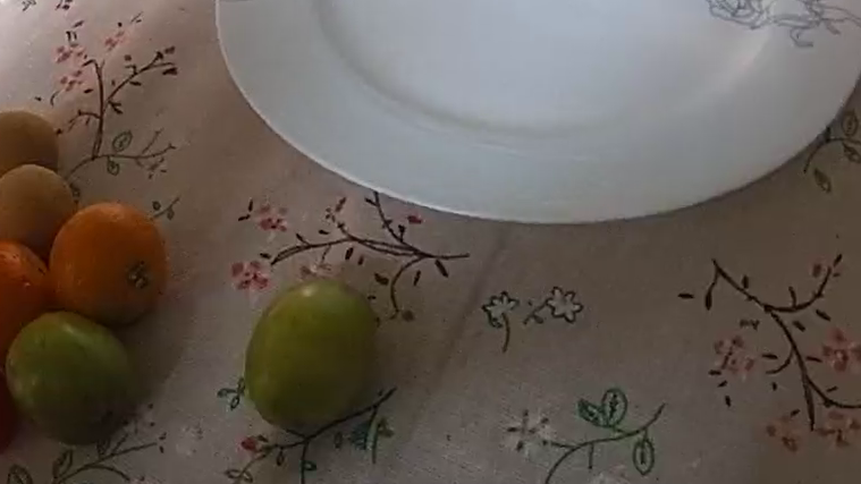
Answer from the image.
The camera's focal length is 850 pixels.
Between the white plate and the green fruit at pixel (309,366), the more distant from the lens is the white plate.
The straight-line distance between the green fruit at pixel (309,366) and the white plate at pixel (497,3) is 5 inches.
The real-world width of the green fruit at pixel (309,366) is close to 1 inch.
